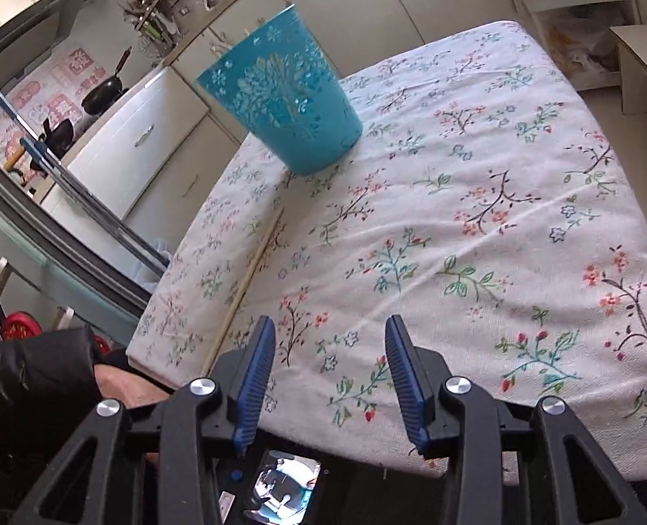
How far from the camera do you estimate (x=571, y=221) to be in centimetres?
13.2

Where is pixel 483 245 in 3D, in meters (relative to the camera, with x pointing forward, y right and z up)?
(0.162, 0.087, 0.008)

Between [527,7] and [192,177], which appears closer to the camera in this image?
[527,7]

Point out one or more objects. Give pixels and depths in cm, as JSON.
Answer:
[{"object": "white floral cloth", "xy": [463, 220], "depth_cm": 18.3}, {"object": "teal perforated plastic bucket-shaped holder", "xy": [284, 99], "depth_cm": 26.7}]

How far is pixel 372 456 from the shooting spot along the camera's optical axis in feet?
0.426

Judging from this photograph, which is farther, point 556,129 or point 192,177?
point 192,177

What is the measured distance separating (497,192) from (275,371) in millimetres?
181

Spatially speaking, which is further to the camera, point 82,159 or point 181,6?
point 181,6

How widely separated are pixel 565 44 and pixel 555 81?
0.754 m

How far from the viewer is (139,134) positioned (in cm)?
114.7

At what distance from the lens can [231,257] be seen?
331 mm

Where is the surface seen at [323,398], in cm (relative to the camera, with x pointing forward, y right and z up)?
(16.6, 0.0, -7.4)

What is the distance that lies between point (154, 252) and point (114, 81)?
1.177 m

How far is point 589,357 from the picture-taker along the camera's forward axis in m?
0.093

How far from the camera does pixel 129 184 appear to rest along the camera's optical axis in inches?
44.38

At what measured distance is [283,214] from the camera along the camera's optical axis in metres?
0.322

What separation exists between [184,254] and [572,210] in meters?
0.426

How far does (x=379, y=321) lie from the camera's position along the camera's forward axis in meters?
0.177
